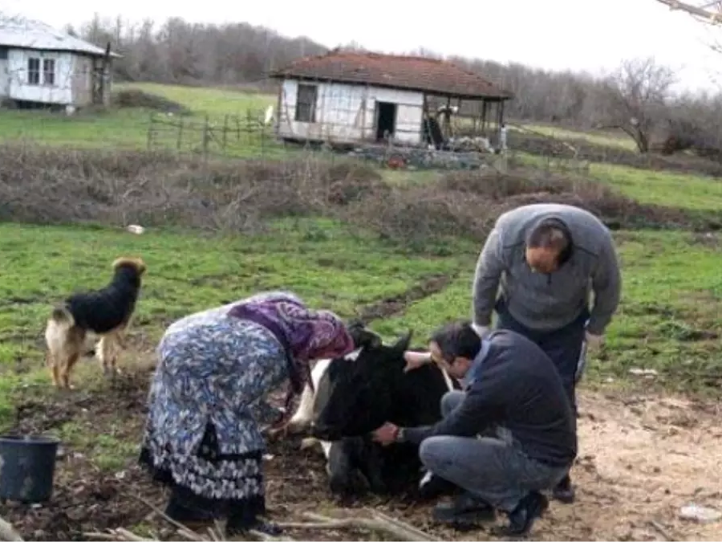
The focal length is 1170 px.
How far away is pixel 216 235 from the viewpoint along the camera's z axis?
19.3 meters

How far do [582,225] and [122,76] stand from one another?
62.2 metres

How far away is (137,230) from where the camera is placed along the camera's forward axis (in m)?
19.4

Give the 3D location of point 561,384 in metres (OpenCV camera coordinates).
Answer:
(1.00, 0.57, 5.87)

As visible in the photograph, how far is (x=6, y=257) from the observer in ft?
51.6

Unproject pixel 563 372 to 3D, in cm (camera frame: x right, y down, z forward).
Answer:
(114, 57, 658)

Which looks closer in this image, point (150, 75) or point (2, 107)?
point (2, 107)

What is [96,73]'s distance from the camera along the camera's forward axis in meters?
48.7

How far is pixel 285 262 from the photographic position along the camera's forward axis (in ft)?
56.1

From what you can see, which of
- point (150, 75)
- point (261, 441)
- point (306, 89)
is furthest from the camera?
point (150, 75)

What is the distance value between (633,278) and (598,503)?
1120 centimetres

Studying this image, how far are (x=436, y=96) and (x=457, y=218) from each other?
22.4m

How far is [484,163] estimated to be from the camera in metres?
36.2

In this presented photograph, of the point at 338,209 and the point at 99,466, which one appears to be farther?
the point at 338,209

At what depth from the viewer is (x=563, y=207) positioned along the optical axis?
6.47 meters

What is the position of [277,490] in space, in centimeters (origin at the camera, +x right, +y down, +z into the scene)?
(-47, 124, 666)

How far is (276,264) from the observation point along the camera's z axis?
55.1 ft

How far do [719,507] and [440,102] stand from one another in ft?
127

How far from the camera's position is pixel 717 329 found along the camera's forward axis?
1318 centimetres

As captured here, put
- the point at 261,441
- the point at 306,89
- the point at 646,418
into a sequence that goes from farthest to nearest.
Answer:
1. the point at 306,89
2. the point at 646,418
3. the point at 261,441

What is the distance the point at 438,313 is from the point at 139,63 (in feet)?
202

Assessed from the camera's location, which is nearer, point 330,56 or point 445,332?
point 445,332

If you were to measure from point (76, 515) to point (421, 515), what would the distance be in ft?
6.04
